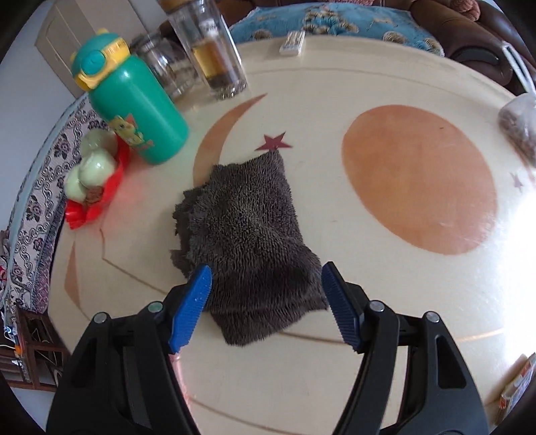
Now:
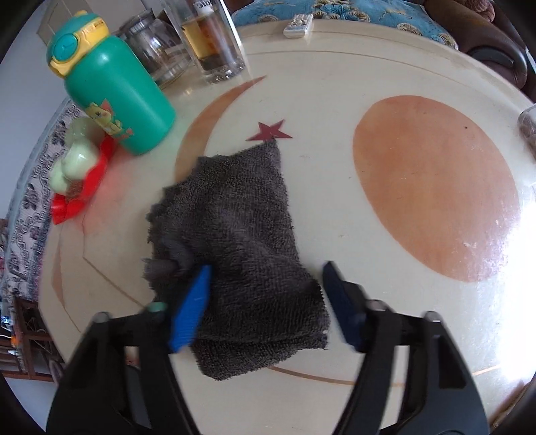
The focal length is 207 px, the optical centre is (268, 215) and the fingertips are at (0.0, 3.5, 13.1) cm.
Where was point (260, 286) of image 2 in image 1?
[272, 259]
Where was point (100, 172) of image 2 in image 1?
[118, 180]
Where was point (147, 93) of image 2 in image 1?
[164, 108]
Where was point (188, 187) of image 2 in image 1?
[209, 190]
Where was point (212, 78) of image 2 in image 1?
[218, 95]
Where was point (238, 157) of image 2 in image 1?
[250, 164]
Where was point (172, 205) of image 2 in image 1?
[197, 203]
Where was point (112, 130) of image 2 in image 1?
[134, 141]
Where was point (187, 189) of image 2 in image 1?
[208, 191]
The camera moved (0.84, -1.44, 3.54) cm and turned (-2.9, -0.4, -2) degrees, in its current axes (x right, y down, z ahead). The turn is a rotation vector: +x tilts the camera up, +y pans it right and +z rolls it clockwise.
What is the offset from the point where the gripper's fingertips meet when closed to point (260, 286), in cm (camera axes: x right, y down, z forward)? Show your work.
Same point in image 1: (272, 259)
Lens distortion: small
Without the rotation = (272, 259) rotated by (2.9, 0.4, 2) degrees = (272, 248)
Parallax in y = 248 − 286 = -38 px
Pixels from centre = 248 − 215 = 33 px
Depth = (focal length × move down − pixels from centre × move ahead) / parallax = (207 × (-1.44) − 33 × 3.54) / (-38) = (-298.08 − 116.82) / (-38) = -414.9 / (-38) = 10.9 cm
Right of the camera ≈ -0.4 cm
Down from the camera ≈ 3.9 cm
Offset = (right, down, depth) − fingertips = (-0.4, 3.9, 10.9) − (0.0, 3.5, 13.1) = (-0.4, 0.4, -2.2) cm
Between the fingers? yes
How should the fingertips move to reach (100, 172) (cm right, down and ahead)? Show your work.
Same point in image 1: (118, 180)
Lens distortion: too large to triangulate
Depth ≈ 20.7 cm
Right of the camera ≈ -22.7 cm
Down from the camera ≈ -5.8 cm
Offset = (right, down, depth) − fingertips = (-22.7, -5.8, 20.7) − (0.0, 3.5, 13.1) = (-22.7, -9.3, 7.6) cm
Between the fingers? no
